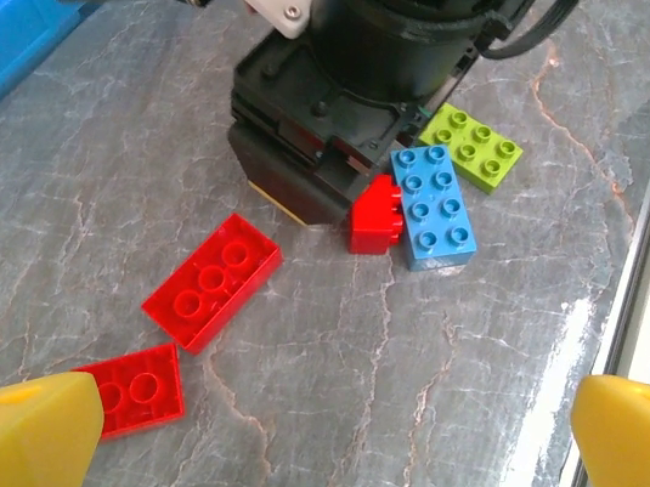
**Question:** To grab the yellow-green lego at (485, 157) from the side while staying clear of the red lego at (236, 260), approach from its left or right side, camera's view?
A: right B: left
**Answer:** A

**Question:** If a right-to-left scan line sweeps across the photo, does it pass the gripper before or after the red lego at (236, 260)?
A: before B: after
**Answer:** A

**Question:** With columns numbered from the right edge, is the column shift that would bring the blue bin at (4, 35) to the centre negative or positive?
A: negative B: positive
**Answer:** A

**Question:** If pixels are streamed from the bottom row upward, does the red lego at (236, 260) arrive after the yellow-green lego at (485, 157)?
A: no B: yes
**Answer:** A

